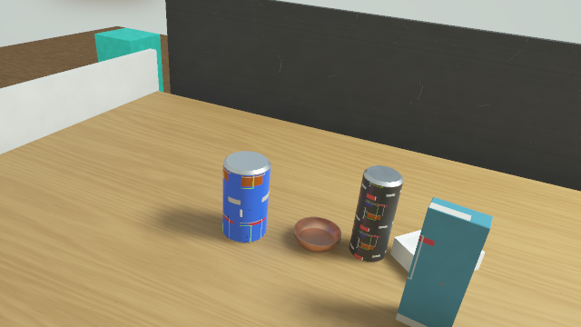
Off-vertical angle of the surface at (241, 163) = 90 deg
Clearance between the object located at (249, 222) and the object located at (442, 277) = 22 cm
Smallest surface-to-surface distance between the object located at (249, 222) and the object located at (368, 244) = 13 cm
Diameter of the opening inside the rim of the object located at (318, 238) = 7 cm
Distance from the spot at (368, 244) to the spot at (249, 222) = 17 cm
